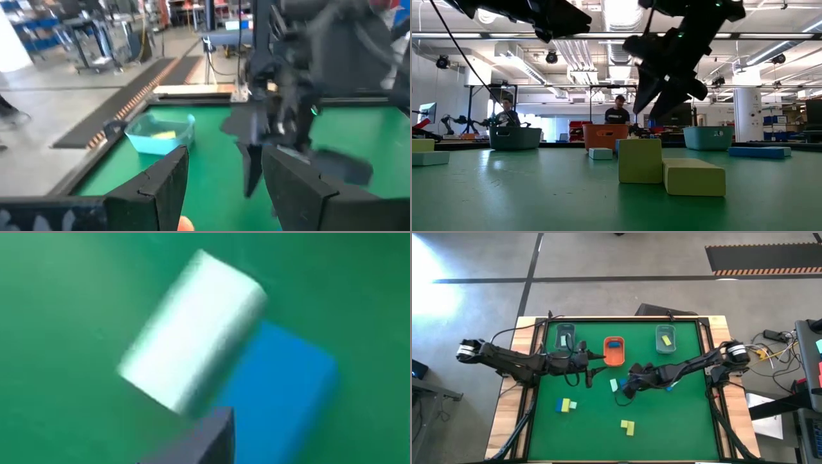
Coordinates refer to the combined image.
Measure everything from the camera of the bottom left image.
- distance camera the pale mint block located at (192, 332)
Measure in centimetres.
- About 18.5 centimetres.
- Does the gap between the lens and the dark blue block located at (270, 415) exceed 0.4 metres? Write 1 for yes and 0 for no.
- 0
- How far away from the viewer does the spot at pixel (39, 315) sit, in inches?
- Approximately 9.0 inches.
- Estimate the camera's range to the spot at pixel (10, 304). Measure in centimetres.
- Its depth is about 23.5 centimetres.
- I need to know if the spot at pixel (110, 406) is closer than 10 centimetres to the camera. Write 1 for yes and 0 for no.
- 0
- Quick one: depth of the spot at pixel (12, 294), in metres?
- 0.237 metres, roughly.
